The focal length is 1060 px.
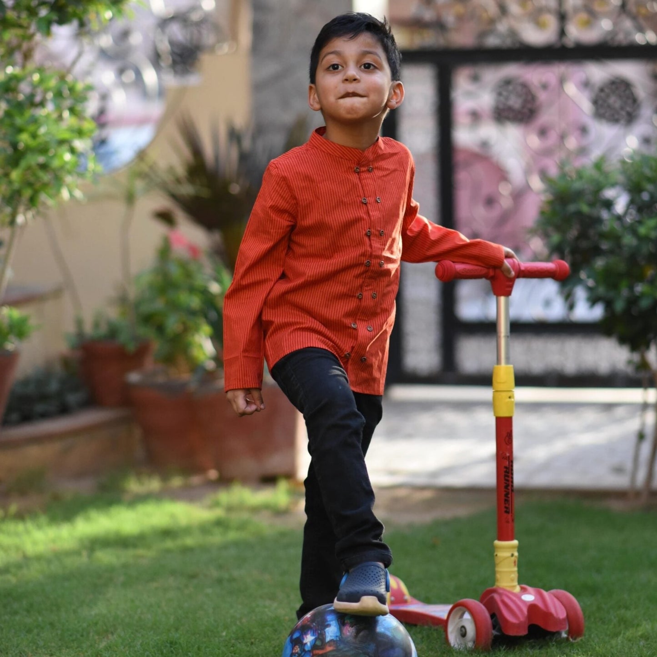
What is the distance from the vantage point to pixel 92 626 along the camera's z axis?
3.27 m

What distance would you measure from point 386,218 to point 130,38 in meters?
4.52

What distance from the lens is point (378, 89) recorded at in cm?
277

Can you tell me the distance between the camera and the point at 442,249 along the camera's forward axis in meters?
3.18

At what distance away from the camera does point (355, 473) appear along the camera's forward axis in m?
2.62

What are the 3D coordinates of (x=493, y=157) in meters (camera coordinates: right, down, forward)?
(1.17, -1.21, 7.54)

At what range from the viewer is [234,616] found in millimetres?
3365

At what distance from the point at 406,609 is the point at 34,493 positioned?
256 centimetres

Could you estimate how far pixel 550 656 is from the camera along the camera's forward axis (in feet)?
9.66

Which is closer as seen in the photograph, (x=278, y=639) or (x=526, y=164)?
(x=278, y=639)

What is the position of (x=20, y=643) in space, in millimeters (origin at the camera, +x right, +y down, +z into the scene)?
(-912, 933, 3137)

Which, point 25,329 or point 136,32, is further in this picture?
point 136,32

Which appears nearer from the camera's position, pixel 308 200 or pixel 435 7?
pixel 308 200

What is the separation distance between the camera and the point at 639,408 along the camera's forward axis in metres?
7.28

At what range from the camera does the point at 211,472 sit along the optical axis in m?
5.69

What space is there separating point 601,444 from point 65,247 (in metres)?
3.57

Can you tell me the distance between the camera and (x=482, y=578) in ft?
12.4

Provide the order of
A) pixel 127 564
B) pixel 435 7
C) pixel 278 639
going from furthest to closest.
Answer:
pixel 435 7, pixel 127 564, pixel 278 639

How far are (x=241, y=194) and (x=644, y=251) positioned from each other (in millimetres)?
2184

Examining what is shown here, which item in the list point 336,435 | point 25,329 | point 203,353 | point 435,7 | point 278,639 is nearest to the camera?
point 336,435

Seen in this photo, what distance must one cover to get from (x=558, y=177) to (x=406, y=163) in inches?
78.7

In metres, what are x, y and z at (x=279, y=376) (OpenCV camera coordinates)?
(-0.13, 0.13, 2.82)

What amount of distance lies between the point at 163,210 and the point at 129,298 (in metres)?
0.67
